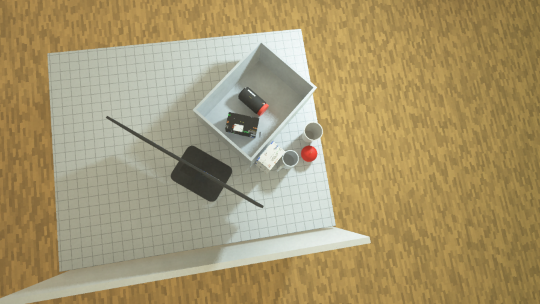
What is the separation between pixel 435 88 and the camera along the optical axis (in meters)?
2.449

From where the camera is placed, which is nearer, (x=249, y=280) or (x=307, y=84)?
(x=307, y=84)

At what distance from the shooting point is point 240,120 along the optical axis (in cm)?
132.0

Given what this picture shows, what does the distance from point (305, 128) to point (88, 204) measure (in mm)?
951

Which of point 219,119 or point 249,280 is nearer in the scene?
point 219,119

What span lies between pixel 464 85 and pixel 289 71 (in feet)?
6.102

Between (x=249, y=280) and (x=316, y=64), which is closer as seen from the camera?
(x=249, y=280)

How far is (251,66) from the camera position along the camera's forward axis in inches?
55.53

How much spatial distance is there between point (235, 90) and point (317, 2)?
1485 mm

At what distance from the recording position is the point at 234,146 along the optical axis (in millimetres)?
1207

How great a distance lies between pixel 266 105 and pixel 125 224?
2.501 ft

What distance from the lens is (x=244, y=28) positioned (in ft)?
7.832

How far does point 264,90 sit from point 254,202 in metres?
0.643

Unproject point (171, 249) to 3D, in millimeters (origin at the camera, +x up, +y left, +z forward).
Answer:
(-397, 402, 1291)

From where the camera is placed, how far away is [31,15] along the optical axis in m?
2.260

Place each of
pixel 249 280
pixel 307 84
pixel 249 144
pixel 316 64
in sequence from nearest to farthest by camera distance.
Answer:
1. pixel 307 84
2. pixel 249 144
3. pixel 249 280
4. pixel 316 64

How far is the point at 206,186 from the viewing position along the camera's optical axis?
1.332m

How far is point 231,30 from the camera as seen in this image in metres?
2.376

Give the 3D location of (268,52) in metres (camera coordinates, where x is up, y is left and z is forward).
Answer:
(0.410, 0.006, 1.309)

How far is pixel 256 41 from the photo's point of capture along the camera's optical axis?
4.794 ft

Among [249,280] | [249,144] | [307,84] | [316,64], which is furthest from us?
[316,64]

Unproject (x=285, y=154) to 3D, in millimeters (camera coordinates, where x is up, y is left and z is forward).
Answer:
(-9, -70, 1378)

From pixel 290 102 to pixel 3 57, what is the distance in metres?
2.138
